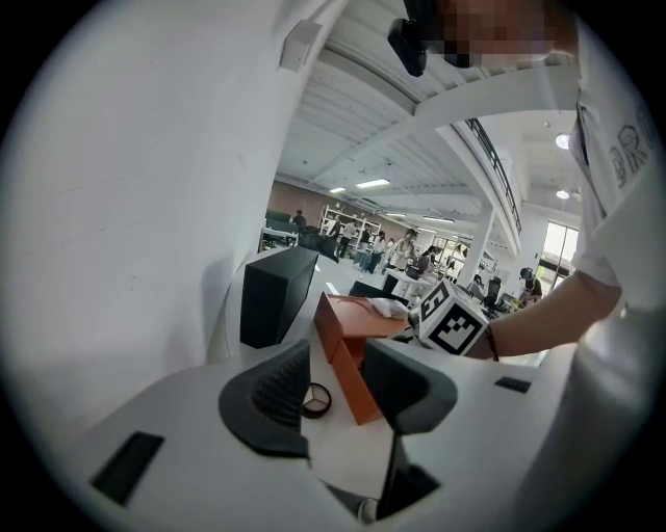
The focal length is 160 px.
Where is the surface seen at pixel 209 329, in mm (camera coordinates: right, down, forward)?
(-223, 117, 228)

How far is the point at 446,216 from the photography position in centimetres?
378.1

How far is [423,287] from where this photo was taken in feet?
9.344

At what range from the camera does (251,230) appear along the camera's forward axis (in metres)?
0.736

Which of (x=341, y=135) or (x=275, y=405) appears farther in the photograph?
(x=341, y=135)

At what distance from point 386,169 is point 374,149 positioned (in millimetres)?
1001

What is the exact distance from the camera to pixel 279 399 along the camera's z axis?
0.204ft

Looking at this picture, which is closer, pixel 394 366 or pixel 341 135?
pixel 394 366

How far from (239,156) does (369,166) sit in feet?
12.005

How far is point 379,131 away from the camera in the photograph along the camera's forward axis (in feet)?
6.152

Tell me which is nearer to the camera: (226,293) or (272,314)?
(272,314)

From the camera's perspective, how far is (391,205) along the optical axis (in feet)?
15.333

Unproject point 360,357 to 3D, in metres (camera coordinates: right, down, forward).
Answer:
(0.054, 0.187, 0.288)

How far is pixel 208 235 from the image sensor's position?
19.0 cm

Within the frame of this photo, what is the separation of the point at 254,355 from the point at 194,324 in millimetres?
176

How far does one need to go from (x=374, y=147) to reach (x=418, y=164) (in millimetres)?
976

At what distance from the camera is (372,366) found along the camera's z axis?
3.31 inches

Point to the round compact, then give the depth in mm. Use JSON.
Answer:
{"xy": [315, 398], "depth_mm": 174}
